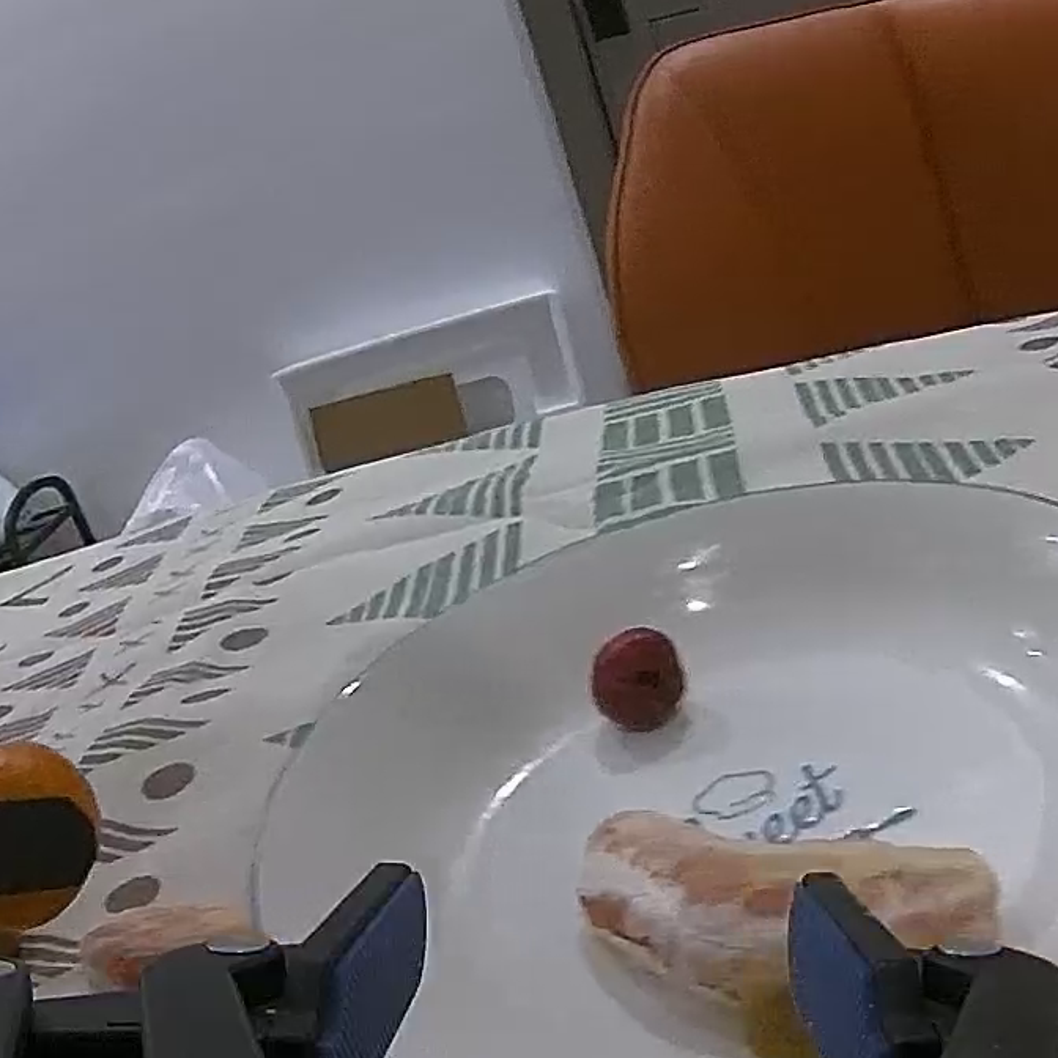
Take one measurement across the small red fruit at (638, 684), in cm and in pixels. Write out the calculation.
Physical size ≈ 2.7 cm
Endpoints: (638, 628), (638, 731)
Size in pixels = 731 - 628 = 103 px
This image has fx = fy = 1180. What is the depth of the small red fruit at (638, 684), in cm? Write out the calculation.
Depth = focal length * physical size / size in pixels = 1180 * 2.7 / 103 = 30.9 cm
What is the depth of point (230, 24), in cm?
158.1
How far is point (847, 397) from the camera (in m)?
0.486
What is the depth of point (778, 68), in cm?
73.9
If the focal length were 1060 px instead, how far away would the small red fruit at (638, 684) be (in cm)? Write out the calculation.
Depth = focal length * physical size / size in pixels = 1060 * 2.7 / 103 = 27.8 cm
